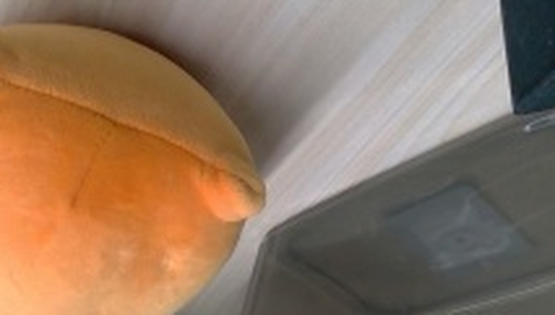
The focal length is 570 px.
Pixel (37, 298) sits 17.7 cm from the camera.
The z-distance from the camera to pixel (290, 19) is 21.0 cm.
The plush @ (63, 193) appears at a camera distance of 16.5 cm.
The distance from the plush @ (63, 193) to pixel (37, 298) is 3.7 cm.
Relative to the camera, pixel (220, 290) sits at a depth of 36.4 cm.
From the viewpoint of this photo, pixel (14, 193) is 16.4 cm away.
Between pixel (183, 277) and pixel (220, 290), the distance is 17.3 cm.
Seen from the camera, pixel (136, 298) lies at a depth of 19.3 cm.
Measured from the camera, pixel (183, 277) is 19.7 cm away.
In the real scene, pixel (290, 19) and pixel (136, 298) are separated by 11.3 cm, point to point.
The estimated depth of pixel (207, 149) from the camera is 18.0 cm.
